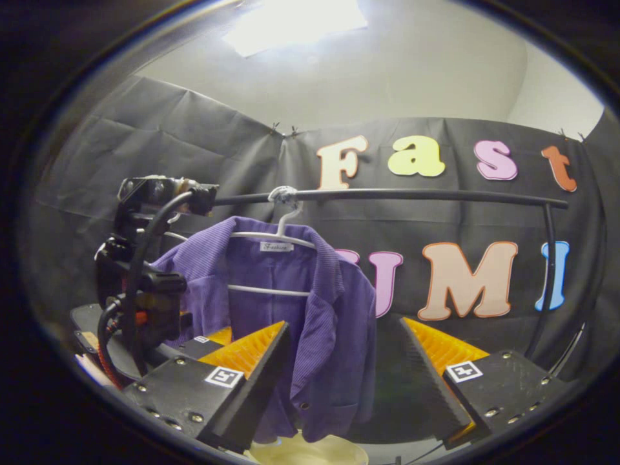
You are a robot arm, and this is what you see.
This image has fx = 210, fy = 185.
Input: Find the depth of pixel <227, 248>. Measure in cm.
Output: 28.1 cm
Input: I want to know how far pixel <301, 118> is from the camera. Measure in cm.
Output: 119.3 cm
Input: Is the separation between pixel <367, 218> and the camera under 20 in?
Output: no
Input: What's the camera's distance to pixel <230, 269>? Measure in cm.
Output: 27.3 cm
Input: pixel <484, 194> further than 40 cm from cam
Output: no
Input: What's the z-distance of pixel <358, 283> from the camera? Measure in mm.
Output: 356 mm
